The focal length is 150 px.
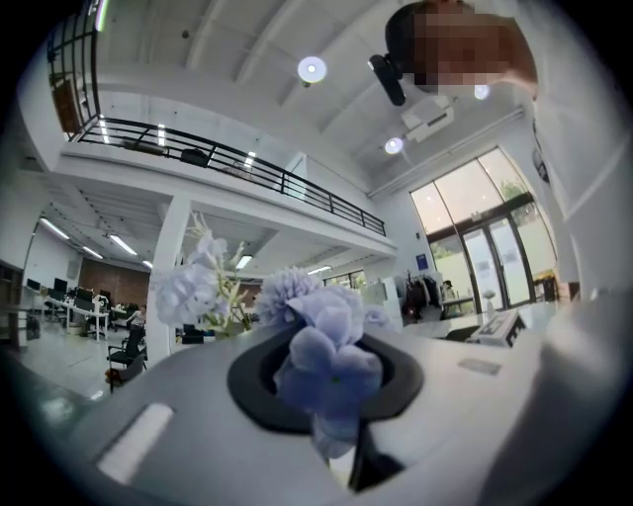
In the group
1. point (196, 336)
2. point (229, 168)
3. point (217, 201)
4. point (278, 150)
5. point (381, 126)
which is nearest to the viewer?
point (196, 336)

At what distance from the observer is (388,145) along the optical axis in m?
3.494

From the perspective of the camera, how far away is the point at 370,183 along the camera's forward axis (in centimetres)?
555.0

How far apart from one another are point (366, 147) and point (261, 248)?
4810 mm

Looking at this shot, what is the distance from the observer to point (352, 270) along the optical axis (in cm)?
597.0

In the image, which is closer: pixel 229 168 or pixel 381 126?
pixel 229 168

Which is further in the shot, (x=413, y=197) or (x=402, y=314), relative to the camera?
(x=413, y=197)

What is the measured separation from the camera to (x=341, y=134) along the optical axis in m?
4.113

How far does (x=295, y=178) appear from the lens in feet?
9.563

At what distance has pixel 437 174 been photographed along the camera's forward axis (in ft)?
12.814

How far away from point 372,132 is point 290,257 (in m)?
4.864

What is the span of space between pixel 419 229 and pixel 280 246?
429.0cm

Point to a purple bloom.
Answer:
(328, 367)

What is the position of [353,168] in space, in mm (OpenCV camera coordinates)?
(1294, -2887, 4961)

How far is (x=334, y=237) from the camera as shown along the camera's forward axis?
9.377ft

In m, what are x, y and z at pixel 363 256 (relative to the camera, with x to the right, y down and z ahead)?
(1.644, 0.304, 5.241)

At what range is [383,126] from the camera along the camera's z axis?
3.756 m

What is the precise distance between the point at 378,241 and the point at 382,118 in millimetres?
3840
